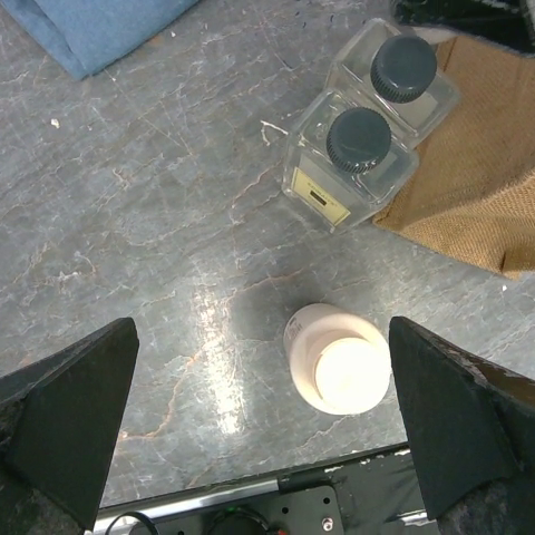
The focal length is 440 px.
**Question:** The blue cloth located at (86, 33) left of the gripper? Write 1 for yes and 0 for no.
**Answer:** 1

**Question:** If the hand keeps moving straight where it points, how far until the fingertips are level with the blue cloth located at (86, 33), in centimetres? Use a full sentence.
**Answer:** For the fingertips to be even with the blue cloth located at (86, 33), the arm must advance 34 cm.

